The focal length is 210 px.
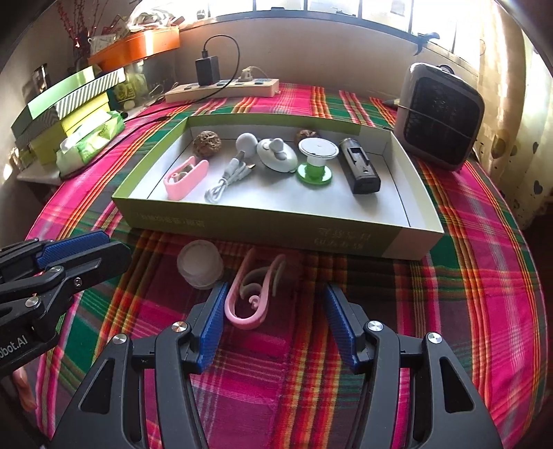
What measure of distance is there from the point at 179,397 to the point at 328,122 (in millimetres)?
244

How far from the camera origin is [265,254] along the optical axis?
142 mm

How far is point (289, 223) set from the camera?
12.2 centimetres

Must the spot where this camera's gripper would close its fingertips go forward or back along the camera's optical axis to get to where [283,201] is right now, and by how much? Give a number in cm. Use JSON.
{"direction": "forward", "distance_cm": 4.2}

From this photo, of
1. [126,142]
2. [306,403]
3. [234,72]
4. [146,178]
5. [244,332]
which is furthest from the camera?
[234,72]

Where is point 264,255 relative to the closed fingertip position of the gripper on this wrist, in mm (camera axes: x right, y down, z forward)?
(-8, -21, 12)

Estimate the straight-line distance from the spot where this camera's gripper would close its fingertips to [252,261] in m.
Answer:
0.02

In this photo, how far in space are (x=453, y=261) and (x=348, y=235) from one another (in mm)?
112

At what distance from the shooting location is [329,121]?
0.660 ft

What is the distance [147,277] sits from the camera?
0.13 meters

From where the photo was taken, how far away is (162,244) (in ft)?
0.48

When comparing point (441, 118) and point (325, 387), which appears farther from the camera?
point (441, 118)

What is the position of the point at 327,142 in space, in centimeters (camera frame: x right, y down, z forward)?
(4.7, -7.9, 17.3)

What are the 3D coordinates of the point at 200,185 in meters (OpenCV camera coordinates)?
(-0.067, -0.042, 0.184)

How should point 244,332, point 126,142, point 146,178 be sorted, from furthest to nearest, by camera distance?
point 126,142
point 146,178
point 244,332

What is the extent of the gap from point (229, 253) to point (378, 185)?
13.6cm

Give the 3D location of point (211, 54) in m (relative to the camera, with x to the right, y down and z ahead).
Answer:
(-0.182, -0.510, 0.432)

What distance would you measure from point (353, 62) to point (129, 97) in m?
0.61

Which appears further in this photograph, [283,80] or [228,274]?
[283,80]

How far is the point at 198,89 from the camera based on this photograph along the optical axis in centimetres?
35.4

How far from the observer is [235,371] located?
9.6 cm

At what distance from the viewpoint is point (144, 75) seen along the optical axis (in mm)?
369

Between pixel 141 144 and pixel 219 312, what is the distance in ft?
0.93

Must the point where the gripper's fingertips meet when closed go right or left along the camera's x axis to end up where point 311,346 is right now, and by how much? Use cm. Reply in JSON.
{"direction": "right", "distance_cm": 2.0}

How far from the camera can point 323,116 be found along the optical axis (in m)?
0.29

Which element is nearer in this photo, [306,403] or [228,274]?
[306,403]
